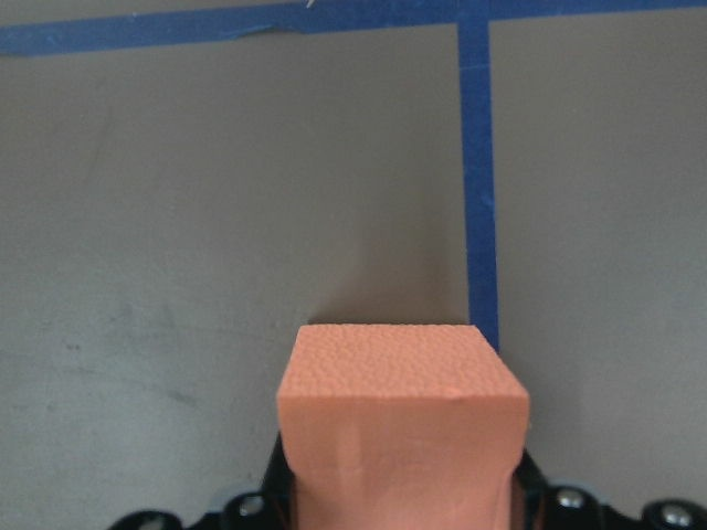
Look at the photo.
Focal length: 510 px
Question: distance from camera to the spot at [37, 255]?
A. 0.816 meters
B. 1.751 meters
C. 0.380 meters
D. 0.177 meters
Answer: D

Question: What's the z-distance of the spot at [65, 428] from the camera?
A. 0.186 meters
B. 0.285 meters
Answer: A

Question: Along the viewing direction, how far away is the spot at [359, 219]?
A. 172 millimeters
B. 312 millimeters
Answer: A

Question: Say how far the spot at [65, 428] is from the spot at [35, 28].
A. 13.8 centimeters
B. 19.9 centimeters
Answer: A

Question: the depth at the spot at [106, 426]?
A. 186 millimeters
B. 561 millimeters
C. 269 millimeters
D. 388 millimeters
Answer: A

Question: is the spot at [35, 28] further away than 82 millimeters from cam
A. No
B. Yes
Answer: B

